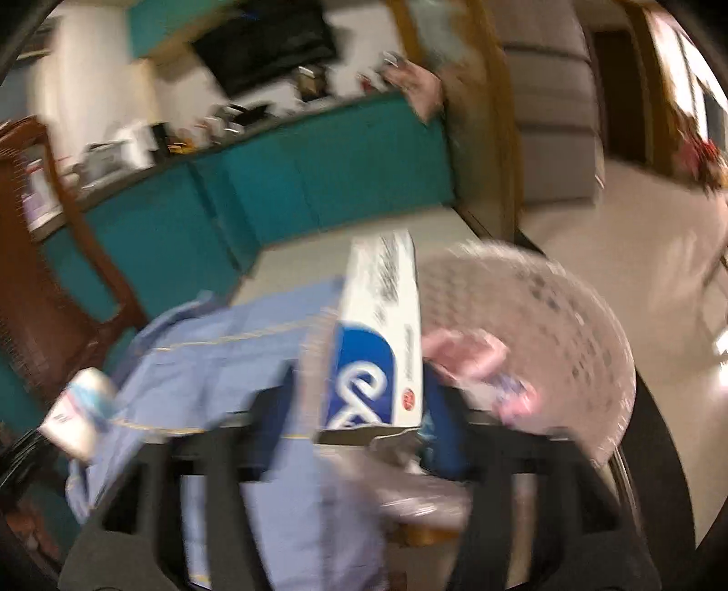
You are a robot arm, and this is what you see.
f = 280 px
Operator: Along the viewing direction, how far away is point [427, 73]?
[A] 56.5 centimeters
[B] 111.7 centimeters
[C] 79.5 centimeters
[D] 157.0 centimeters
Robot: B
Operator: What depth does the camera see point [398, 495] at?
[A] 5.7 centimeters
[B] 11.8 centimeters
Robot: B
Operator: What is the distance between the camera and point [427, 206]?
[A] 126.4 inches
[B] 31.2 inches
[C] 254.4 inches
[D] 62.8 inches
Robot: D
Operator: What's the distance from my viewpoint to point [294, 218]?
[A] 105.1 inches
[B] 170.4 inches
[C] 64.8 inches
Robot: C
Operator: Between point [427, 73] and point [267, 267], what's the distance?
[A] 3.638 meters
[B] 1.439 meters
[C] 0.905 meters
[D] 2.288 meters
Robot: B
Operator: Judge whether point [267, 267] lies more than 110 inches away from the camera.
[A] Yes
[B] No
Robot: B
